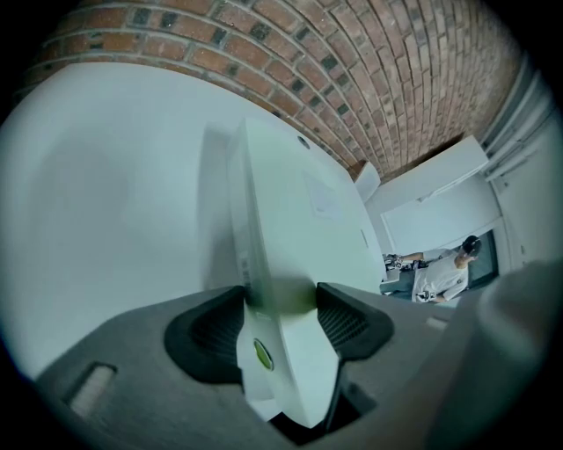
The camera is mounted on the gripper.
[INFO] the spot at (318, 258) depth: 11.0 cm
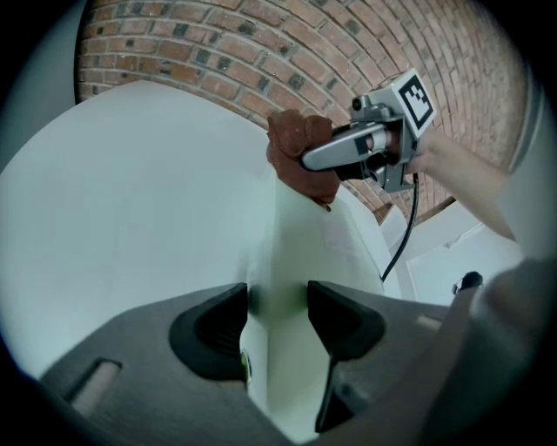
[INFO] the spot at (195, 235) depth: 12.6 cm
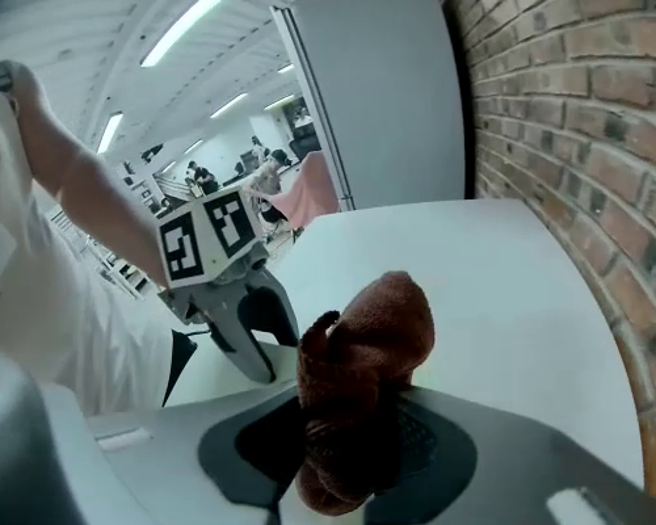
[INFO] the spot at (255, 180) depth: 200.2 cm
